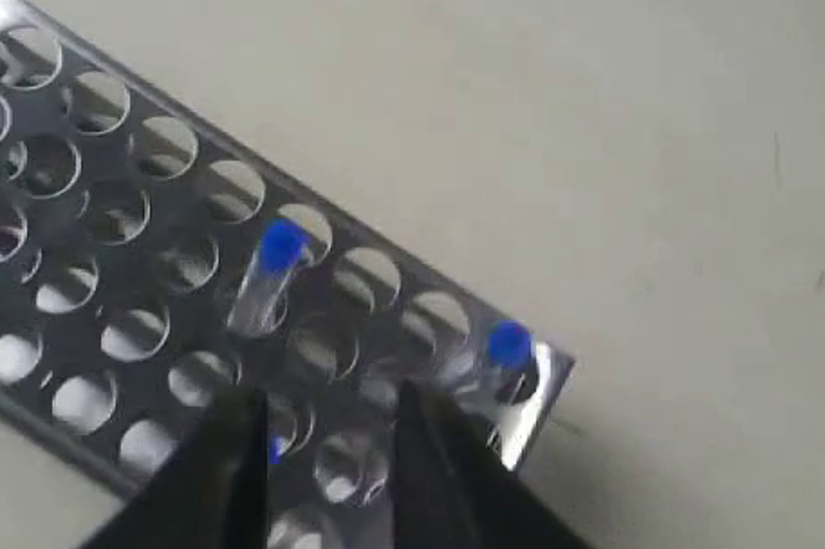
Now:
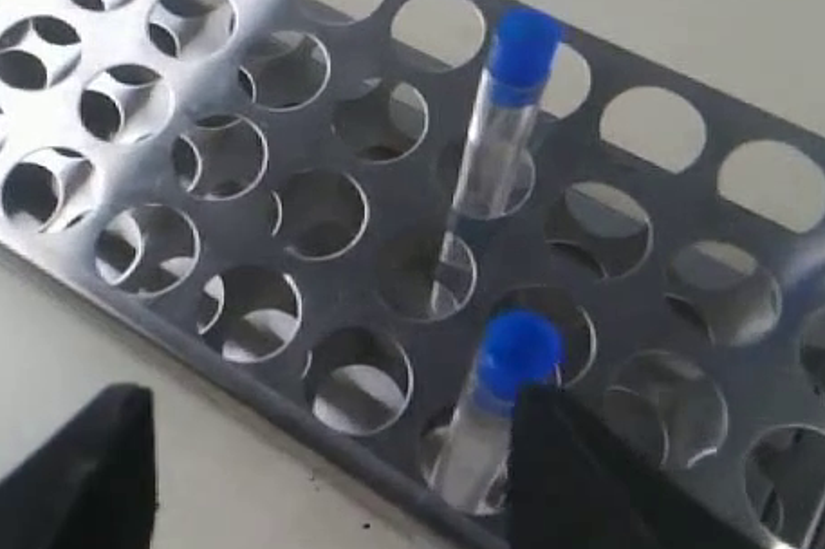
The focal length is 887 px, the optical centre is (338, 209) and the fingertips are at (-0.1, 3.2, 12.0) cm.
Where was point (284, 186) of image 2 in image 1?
[108, 301]
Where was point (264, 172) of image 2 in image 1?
[94, 291]
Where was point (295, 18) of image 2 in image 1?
[125, 170]
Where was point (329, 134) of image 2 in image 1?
[145, 265]
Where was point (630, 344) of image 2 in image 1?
[335, 426]
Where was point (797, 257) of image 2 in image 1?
[444, 372]
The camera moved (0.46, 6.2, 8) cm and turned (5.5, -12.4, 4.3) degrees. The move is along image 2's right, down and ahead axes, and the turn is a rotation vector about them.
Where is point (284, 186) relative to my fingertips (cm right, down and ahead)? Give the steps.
In image 1: (108, 301)
Lens distortion: small
Without the rotation = (108, 301) rotated by (-5.5, 12.4, -4.3) degrees = (313, 394)
Shift in y = 394 − 186 = 208 px
Pixels from centre = 394 − 209 = 185 px
Depth = (focal length × move down − pixels from centre × move ahead) / shift = (887 × 6.2 − 185 × 8) / 208 = (5499.4 − 1480) / 208 = 4019.4 / 208 = 19.3 cm
Right of the camera = (x − centre x) × depth / focal length = (284 − 338) × 19.3 / 887 = -1.2 cm
Down from the camera = (y − centre y) × depth / focal length = (186 − 209) × 19.3 / 887 = -0.5 cm
Offset = (right, down, depth) − fingertips = (-1.2, -0.5, 19.3) − (-0.1, 3.2, 12.0) = (-1.1, -3.7, 7.3) cm
Between the fingers? no
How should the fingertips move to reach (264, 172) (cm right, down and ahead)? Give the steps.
In image 1: (94, 291)
Lens distortion: small
Without the rotation = (94, 291) rotated by (-5.5, 12.4, -4.3) degrees = (300, 385)
Shift in y = 385 − 172 = 213 px
Pixels from centre = 385 − 209 = 176 px
Depth = (focal length × move down − pixels from centre × move ahead) / shift = (887 × 6.2 − 176 × 8) / 213 = (5499.4 − 1408) / 213 = 4091.4 / 213 = 19.2 cm
Right of the camera = (x − centre x) × depth / focal length = (264 − 338) × 19.2 / 887 = -1.6 cm
Down from the camera = (y − centre y) × depth / focal length = (172 − 209) × 19.2 / 887 = -0.8 cm
Offset = (right, down, depth) − fingertips = (-1.6, -0.8, 19.2) − (-0.1, 3.2, 12.0) = (-1.5, -4.0, 7.2) cm
Between the fingers? no
